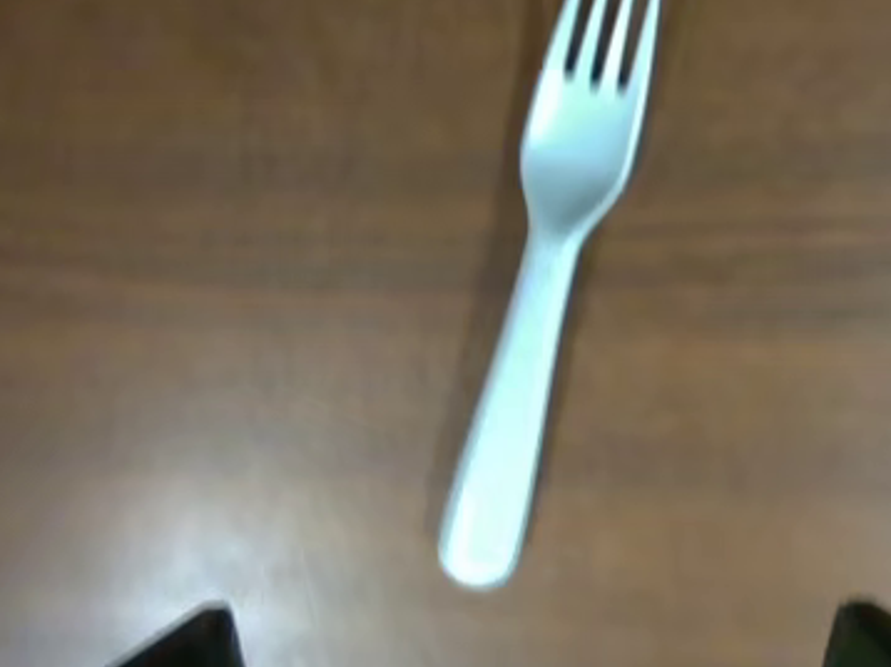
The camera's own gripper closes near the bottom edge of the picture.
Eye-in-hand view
Q: fingertip offset to the pale grey fork near [583, 120] in gripper frame?
Answer: Right by 0.9 cm, up by 4.1 cm, forward by 11.6 cm
